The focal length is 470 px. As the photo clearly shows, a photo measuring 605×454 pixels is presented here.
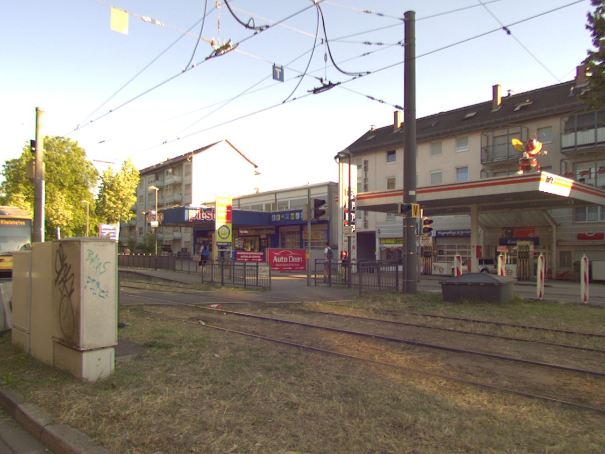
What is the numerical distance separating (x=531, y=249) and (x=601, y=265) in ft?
20.9

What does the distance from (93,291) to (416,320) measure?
695cm

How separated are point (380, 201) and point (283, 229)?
2779 centimetres

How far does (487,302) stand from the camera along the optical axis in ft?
37.5

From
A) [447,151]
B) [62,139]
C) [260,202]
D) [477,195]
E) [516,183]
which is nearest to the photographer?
[516,183]

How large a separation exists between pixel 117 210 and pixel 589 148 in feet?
103

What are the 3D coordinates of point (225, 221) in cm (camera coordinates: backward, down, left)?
(-4004, -45, 663)

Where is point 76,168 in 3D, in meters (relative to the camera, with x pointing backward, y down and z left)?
(-63.16, -7.78, 30.82)

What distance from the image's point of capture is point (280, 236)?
2227 inches

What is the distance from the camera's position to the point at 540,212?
33.3m

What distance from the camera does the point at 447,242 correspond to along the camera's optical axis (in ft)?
135

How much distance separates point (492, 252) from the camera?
37.9 meters

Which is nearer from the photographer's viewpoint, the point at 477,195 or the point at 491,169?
the point at 477,195

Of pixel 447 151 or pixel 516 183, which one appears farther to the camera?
pixel 447 151

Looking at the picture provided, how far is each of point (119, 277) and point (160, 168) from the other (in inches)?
2949

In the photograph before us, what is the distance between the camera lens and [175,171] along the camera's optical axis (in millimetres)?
73497

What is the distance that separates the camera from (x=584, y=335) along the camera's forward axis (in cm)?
803

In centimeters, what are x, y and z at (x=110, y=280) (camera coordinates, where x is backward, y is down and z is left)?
(-468, 53, 196)

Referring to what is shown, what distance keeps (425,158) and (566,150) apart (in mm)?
12054

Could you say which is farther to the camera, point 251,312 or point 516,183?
point 516,183

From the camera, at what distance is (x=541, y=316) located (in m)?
9.91

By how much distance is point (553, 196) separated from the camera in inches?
1026

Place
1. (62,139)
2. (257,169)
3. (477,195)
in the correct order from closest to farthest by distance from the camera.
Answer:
(477,195)
(62,139)
(257,169)
